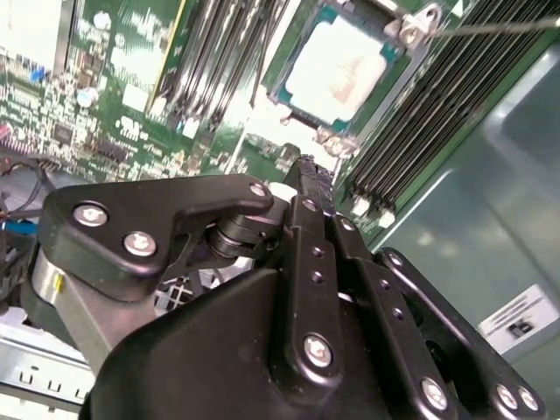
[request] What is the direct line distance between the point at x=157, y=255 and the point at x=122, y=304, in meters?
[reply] around 0.012 m
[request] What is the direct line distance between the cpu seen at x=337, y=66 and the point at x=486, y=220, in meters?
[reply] around 0.109 m
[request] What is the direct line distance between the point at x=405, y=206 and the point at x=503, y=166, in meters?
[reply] around 0.070 m
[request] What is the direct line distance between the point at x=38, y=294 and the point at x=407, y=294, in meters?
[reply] around 0.098 m
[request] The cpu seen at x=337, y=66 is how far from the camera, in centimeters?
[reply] around 18.1 cm
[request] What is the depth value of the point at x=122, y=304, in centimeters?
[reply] around 6.9 cm
